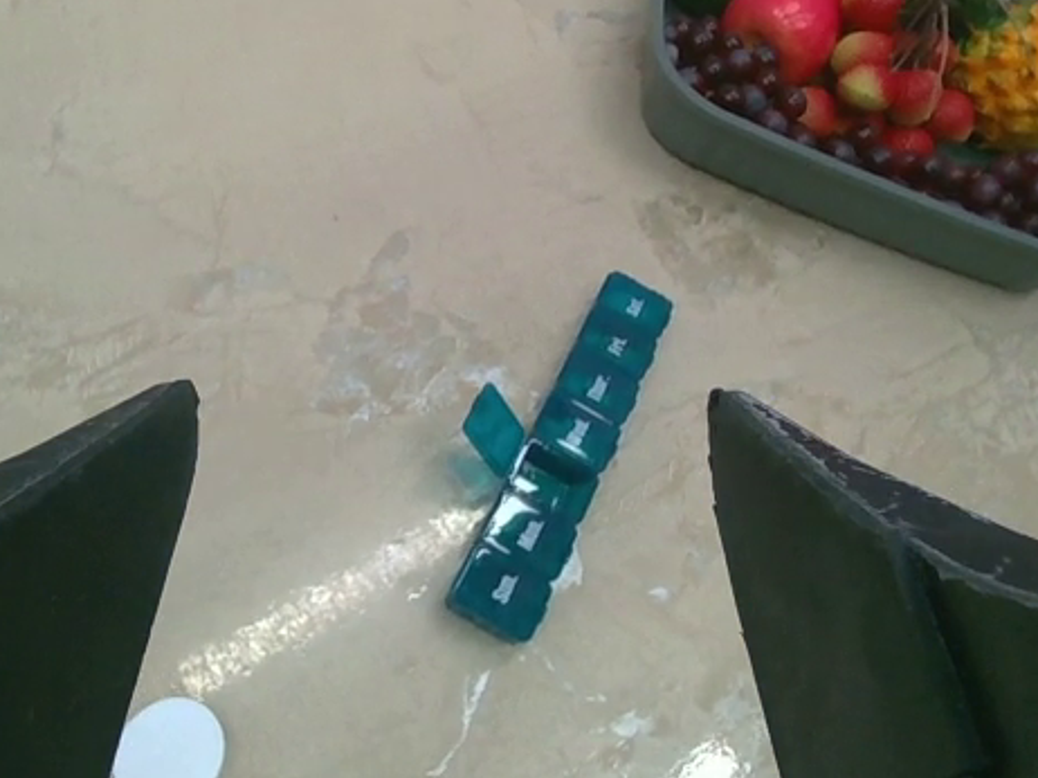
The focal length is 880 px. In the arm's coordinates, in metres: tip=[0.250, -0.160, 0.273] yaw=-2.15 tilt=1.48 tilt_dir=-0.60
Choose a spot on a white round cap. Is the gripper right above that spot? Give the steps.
White round cap: pixel (171, 745)
Spot straight below the gripper: (316, 693)
Error right in the picture ≈ -0.052 m
Error up in the picture ≈ -0.021 m
Picture right, in the arm's axes = (cos(yaw), sin(yaw)) = (cos(-2.15), sin(-2.15)) = (-0.547, -0.837)
Picture up, in the arm's axes = (-sin(yaw), cos(yaw)) = (0.837, -0.547)
Move = error right × picture right + error up × picture up = -0.052 × (-0.547, -0.837) + (-0.021) × (0.837, -0.547) = (0.011, 0.055) m
Target = tip + move = (0.250, -0.160) + (0.011, 0.055) = (0.261, -0.105) m
Length of the move = √(0.011² + 0.055²) = 0.056 m
Lined up (within 0.02 m)? 0.056 ≥ 0.02, so no
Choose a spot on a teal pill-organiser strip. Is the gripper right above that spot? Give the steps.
Teal pill-organiser strip: pixel (551, 468)
Spot straight below the gripper: (316, 693)
Error right in the picture ≈ 0.095 m
Error up in the picture ≈ 0.097 m
Picture right, in the arm's axes = (cos(yaw), sin(yaw)) = (cos(-2.15), sin(-2.15)) = (-0.547, -0.837)
Picture up, in the arm's axes = (-sin(yaw), cos(yaw)) = (0.837, -0.547)
Move = error right × picture right + error up × picture up = 0.095 × (-0.547, -0.837) + 0.097 × (0.837, -0.547) = (0.029, -0.133) m
Target = tip + move = (0.250, -0.160) + (0.029, -0.133) = (0.279, -0.293) m
Length of the move = √(0.029² + (-0.133)²) = 0.136 m
Lined up (within 0.02 m)? 0.136 ≥ 0.02, so no
